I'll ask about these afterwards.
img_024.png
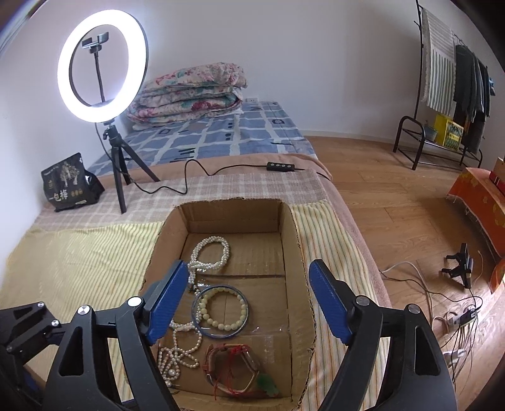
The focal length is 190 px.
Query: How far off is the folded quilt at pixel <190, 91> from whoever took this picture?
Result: Approximately 87.8 centimeters.
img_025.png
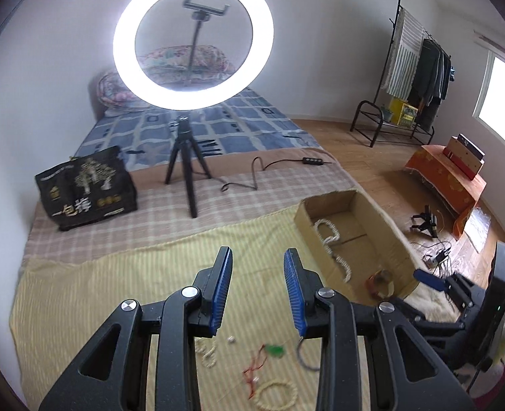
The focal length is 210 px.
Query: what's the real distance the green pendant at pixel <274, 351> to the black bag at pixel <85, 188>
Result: Approximately 44.7 centimeters.
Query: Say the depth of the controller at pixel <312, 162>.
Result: Approximately 59.5 centimeters.
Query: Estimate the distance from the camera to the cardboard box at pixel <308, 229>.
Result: Approximately 35.1 centimeters.
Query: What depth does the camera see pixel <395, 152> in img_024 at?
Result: Approximately 129.5 centimeters.
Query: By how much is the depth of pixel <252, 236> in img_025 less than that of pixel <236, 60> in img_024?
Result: 73.4 centimeters.
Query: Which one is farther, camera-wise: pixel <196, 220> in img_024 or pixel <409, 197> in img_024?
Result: Pixel <409, 197> in img_024.
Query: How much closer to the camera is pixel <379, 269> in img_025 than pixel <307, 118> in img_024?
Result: 107.6 centimeters.
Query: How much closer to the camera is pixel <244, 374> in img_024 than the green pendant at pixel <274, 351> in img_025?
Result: 9.6 centimeters.
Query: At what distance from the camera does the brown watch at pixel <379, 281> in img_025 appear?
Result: Approximately 31.1 centimeters.
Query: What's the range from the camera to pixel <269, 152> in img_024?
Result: Approximately 56.6 centimeters.
